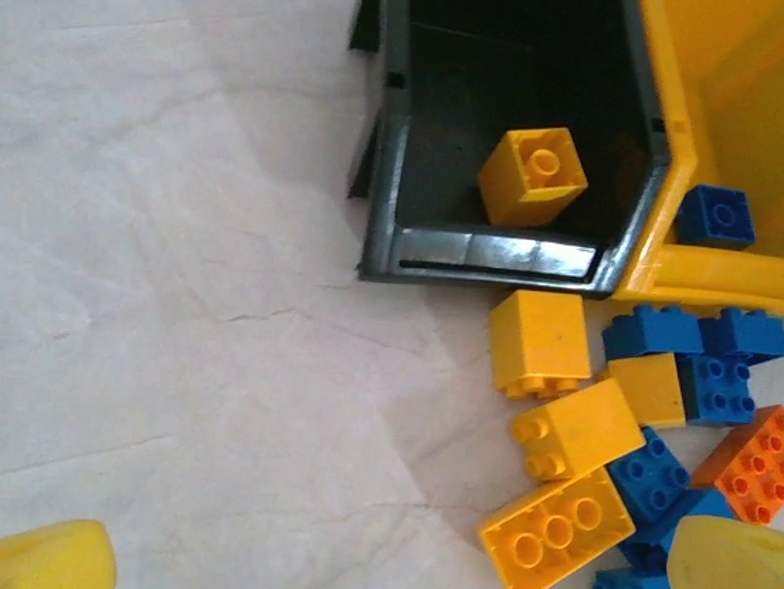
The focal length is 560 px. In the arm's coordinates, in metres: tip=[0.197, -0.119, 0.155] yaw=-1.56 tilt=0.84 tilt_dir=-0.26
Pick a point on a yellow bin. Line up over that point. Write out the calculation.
Yellow bin: at (735, 287)
Spot straight below the gripper: (288, 542)
Gap right in the image ≈ 0.204 m
Gap up in the image ≈ 0.115 m
Image right, in the arm's axes = (cos(yaw), sin(yaw)) = (cos(-1.56), sin(-1.56)) = (0.011, -1.000)
Image up, in the arm's axes = (-sin(yaw), cos(yaw)) = (1.000, 0.011)
Move = gap right * image right + gap up * image up = 0.204 * (0.011, -1.000) + 0.115 * (1.000, 0.011) = (0.117, -0.203) m
Goal = tip + move = (0.197, -0.119) + (0.117, -0.203) = (0.314, -0.322) m
Distance to move = sqrt(0.117^2 + (-0.203)^2) = 0.234 m
Already lined up (within 0.02 m)? 0.234 >= 0.02, so no
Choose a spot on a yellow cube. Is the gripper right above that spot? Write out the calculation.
Yellow cube: at (533, 176)
Spot straight below the gripper: (288, 542)
Gap right in the image ≈ 0.098 m
Gap up in the image ≈ 0.157 m
Image right, in the arm's axes = (cos(yaw), sin(yaw)) = (cos(-1.56), sin(-1.56)) = (0.011, -1.000)
Image up, in the arm's axes = (-sin(yaw), cos(yaw)) = (1.000, 0.011)
Move = gap right * image right + gap up * image up = 0.098 * (0.011, -1.000) + 0.157 * (1.000, 0.011) = (0.158, -0.096) m
Goal = tip + move = (0.197, -0.119) + (0.158, -0.096) = (0.355, -0.215) m
Distance to move = sqrt(0.158^2 + (-0.096)^2) = 0.185 m
Lined up (within 0.02 m)? 0.185 >= 0.02, so no
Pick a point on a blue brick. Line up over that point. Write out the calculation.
Blue brick: at (715, 216)
Spot straight below the gripper: (288, 542)
Gap right in the image ≈ 0.214 m
Gap up in the image ≈ 0.162 m
Image right, in the arm's axes = (cos(yaw), sin(yaw)) = (cos(-1.56), sin(-1.56)) = (0.011, -1.000)
Image up, in the arm's axes = (-sin(yaw), cos(yaw)) = (1.000, 0.011)
Move = gap right * image right + gap up * image up = 0.214 * (0.011, -1.000) + 0.162 * (1.000, 0.011) = (0.164, -0.212) m
Goal = tip + move = (0.197, -0.119) + (0.164, -0.212) = (0.361, -0.331) m
Distance to move = sqrt(0.164^2 + (-0.212)^2) = 0.268 m
Already lined up (within 0.02 m)? 0.268 >= 0.02, so no
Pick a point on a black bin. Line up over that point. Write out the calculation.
Black bin: at (479, 259)
Spot straight below the gripper: (288, 542)
Gap right in the image ≈ 0.070 m
Gap up in the image ≈ 0.114 m
Image right, in the arm's axes = (cos(yaw), sin(yaw)) = (cos(-1.56), sin(-1.56)) = (0.011, -1.000)
Image up, in the arm's axes = (-sin(yaw), cos(yaw)) = (1.000, 0.011)
Move = gap right * image right + gap up * image up = 0.070 * (0.011, -1.000) + 0.114 * (1.000, 0.011) = (0.115, -0.069) m
Goal = tip + move = (0.197, -0.119) + (0.115, -0.069) = (0.312, -0.188) m
Distance to move = sqrt(0.115^2 + (-0.069)^2) = 0.134 m
Already lined up (within 0.02 m)? 0.134 >= 0.02, so no
